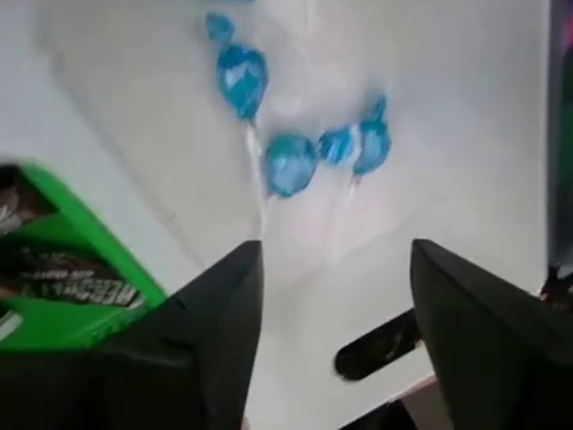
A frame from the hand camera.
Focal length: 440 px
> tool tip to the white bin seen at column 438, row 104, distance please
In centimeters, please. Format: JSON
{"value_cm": 12.2}
